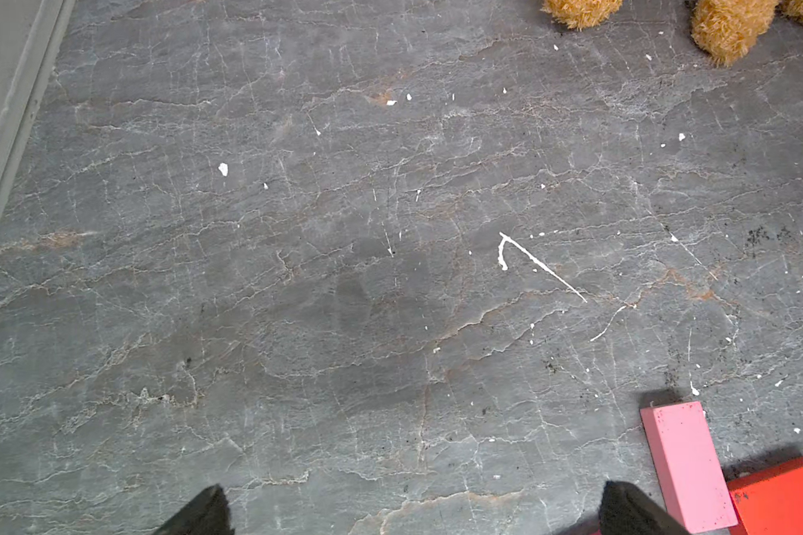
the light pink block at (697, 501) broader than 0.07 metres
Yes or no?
no
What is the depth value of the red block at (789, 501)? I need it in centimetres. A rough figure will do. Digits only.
21
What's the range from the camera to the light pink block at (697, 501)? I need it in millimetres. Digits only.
208
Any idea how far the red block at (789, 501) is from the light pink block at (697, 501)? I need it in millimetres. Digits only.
48
